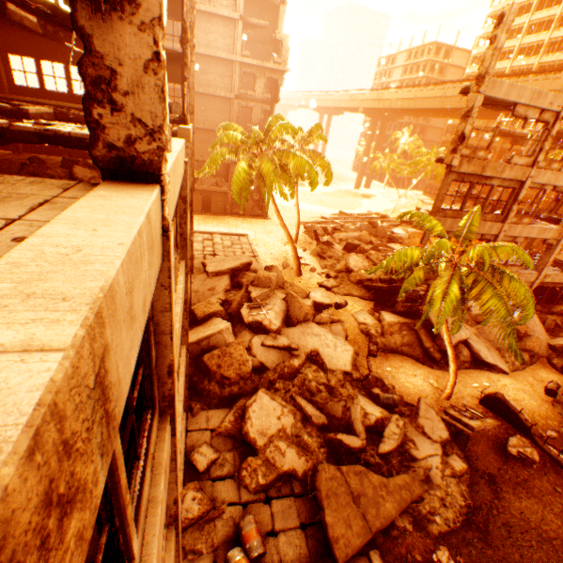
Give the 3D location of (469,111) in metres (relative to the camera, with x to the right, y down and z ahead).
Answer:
(8.49, -7.67, 13.83)

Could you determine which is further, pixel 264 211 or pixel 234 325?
pixel 264 211

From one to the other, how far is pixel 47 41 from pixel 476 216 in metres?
21.9

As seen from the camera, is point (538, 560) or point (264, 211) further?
point (264, 211)

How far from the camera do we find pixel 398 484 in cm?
943

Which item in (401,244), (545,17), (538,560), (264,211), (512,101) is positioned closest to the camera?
(538,560)

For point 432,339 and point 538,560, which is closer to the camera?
point 538,560

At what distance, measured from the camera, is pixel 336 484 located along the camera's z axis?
28.7 feet

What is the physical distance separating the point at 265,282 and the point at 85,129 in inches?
425

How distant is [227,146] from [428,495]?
3354 centimetres

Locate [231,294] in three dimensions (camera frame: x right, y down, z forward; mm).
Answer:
(-2785, 749, 16740)

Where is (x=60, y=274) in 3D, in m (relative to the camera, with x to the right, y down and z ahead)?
(-0.86, -0.02, 1.16)

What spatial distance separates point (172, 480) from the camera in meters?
4.75

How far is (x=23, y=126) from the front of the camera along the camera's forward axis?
6.35 meters

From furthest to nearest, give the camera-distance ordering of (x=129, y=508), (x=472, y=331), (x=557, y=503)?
(x=472, y=331), (x=557, y=503), (x=129, y=508)

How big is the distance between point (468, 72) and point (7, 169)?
250 ft

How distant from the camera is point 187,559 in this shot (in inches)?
303

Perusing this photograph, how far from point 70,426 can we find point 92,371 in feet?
0.67

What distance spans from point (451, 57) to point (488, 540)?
89510 millimetres

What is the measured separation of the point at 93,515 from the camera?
1.01 m

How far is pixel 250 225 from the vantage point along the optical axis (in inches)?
1374

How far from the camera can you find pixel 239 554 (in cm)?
745

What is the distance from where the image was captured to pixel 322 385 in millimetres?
12498
